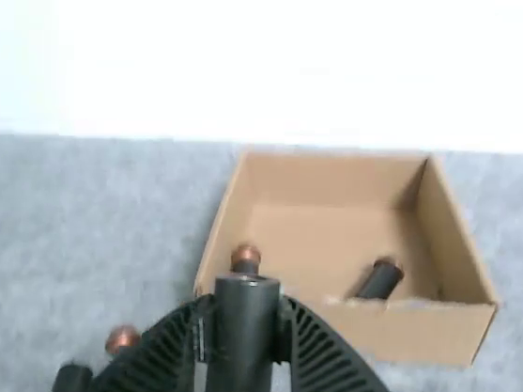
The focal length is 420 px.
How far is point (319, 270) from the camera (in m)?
0.305
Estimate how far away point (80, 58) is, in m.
0.451
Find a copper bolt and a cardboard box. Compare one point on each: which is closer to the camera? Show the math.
Copper bolt: pixel (124, 336), depth ≈ 24.8 cm
Cardboard box: pixel (320, 215), depth ≈ 35.8 cm
Compare the depths: 24.8 < 35.8
Closer: copper bolt
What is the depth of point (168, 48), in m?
0.430
